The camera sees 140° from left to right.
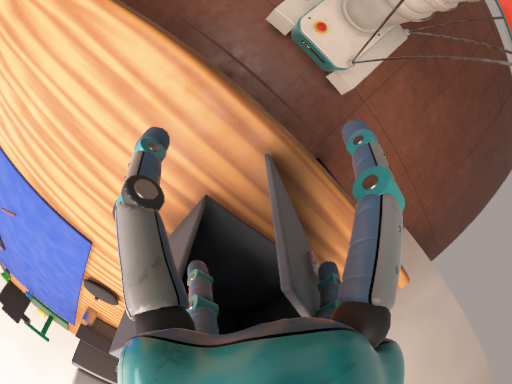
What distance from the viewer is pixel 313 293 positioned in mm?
134

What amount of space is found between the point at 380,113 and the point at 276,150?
944 millimetres

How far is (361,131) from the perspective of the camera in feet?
0.270

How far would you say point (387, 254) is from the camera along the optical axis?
0.141 ft

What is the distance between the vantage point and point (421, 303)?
820 millimetres

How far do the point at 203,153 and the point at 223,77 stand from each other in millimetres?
90

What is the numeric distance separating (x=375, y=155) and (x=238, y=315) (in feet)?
1.480

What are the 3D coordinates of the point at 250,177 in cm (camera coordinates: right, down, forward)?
(-0.7, -1.7, 25.0)

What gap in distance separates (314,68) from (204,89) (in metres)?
0.793

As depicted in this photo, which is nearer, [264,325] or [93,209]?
[264,325]

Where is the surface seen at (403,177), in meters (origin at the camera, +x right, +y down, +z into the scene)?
(0.894, -0.088, 1.047)

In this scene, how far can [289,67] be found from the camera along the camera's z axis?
30.92 inches

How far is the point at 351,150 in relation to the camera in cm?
8.1

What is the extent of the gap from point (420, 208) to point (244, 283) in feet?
4.756

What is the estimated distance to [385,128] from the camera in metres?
0.908

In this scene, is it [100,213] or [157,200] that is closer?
[157,200]

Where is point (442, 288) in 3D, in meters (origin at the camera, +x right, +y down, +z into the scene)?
(1.064, 0.550, 0.762)

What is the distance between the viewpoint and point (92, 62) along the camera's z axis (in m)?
0.167

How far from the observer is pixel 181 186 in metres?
0.255

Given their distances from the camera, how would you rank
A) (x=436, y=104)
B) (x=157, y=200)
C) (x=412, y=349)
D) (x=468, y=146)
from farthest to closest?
(x=468, y=146)
(x=436, y=104)
(x=412, y=349)
(x=157, y=200)

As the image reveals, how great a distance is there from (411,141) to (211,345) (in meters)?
1.308

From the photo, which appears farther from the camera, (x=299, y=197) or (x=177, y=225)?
(x=177, y=225)

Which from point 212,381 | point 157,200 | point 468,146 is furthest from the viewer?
point 468,146
